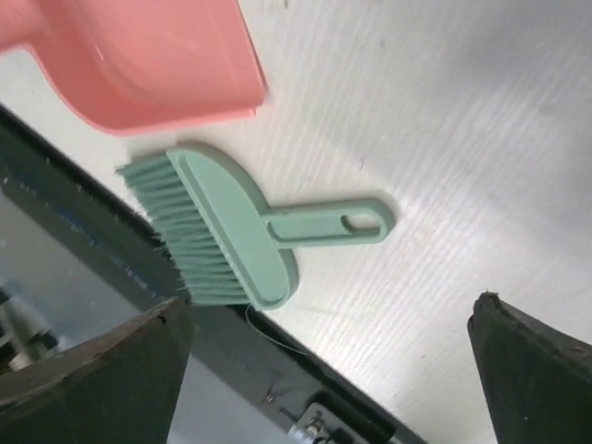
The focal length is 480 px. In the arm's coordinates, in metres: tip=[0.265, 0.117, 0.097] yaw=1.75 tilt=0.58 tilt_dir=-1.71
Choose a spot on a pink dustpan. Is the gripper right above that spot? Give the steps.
Pink dustpan: at (138, 45)
Where the gripper would land: (432, 187)
Offset right in the picture: about -0.171 m
Offset up in the picture: about 0.030 m
Picture right, in the arm's axes = (cos(yaw), sin(yaw)) = (cos(1.75), sin(1.75)) = (-0.178, 0.984)
Picture up, in the arm's axes = (-sin(yaw), cos(yaw)) = (-0.984, -0.178)
Move = offset right * picture right + offset up * picture up = -0.171 * (-0.178, 0.984) + 0.030 * (-0.984, -0.178) = (0.001, -0.174) m
Goal = tip + move = (0.265, 0.117) + (0.001, -0.174) = (0.266, -0.057) m
Length of the move = sqrt(0.001^2 + (-0.174)^2) = 0.174 m
Lined up (within 0.02 m)? 0.174 >= 0.02, so no
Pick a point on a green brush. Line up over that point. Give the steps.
Green brush: at (230, 237)
Where the gripper would land: (432, 187)
Offset right in the picture: about -0.126 m
Offset up in the picture: about -0.081 m
Picture right, in the arm's axes = (cos(yaw), sin(yaw)) = (cos(1.75), sin(1.75)) = (-0.178, 0.984)
Picture up, in the arm's axes = (-sin(yaw), cos(yaw)) = (-0.984, -0.178)
Move = offset right * picture right + offset up * picture up = -0.126 * (-0.178, 0.984) + (-0.081) * (-0.984, -0.178) = (0.102, -0.110) m
Goal = tip + move = (0.265, 0.117) + (0.102, -0.110) = (0.367, 0.007) m
Length of the move = sqrt(0.102^2 + (-0.110)^2) = 0.150 m
Lined up before moving (within 0.02 m)? 0.150 >= 0.02, so no
